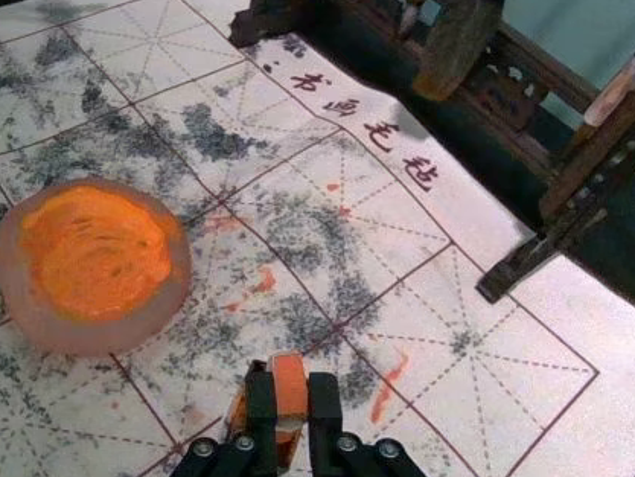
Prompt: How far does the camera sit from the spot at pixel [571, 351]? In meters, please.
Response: ~0.335 meters

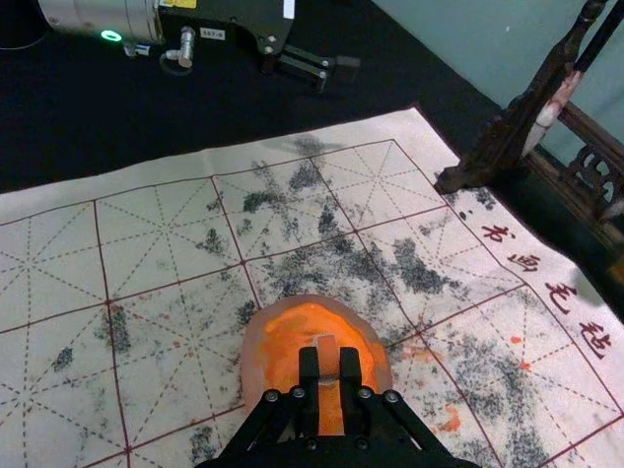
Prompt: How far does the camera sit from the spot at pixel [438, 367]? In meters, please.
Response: ~0.257 meters

